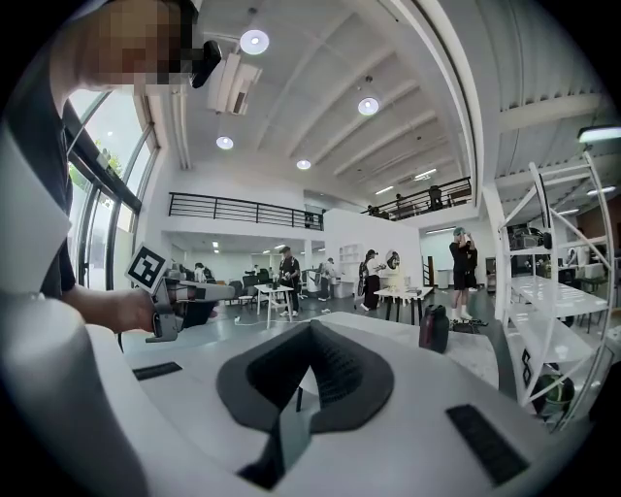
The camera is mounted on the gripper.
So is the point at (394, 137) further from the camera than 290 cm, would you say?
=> Yes
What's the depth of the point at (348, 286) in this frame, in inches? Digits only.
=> 198.0
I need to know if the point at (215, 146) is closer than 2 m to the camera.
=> No
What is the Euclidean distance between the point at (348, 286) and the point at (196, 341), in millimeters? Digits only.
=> 4567
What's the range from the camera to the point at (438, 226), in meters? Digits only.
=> 3.974
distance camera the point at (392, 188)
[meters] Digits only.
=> 7.750
